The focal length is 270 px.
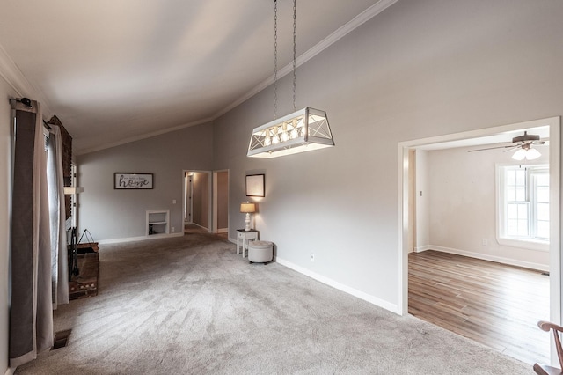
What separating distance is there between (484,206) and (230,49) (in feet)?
19.6

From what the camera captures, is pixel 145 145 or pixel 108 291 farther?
pixel 145 145

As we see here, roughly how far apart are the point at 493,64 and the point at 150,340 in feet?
13.5

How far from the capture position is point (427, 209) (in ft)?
21.8

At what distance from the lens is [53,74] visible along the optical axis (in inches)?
95.7

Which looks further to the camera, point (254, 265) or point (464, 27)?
point (254, 265)

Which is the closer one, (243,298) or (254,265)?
(243,298)

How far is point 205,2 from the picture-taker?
7.36 feet

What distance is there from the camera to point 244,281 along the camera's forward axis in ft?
13.9

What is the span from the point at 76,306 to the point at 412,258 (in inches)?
233

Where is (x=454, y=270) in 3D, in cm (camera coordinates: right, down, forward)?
(318, 153, 489)

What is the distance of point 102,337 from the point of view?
8.61 feet

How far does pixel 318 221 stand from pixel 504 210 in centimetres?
418

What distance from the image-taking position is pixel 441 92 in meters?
2.78

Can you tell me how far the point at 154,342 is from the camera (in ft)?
8.37

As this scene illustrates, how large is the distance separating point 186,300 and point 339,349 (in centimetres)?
207

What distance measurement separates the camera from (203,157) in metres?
8.48

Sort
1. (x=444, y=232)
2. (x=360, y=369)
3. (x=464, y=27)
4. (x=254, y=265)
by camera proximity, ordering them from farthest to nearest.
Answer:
1. (x=444, y=232)
2. (x=254, y=265)
3. (x=464, y=27)
4. (x=360, y=369)

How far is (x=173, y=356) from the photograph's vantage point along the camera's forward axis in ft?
7.68

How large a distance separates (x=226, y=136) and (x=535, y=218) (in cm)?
725

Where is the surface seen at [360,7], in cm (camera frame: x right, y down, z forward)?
(99, -226, 334)

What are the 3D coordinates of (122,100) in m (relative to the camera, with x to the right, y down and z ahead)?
(-2.26, -1.24, 3.80)

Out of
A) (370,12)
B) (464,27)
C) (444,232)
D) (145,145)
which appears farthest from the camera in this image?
(145,145)
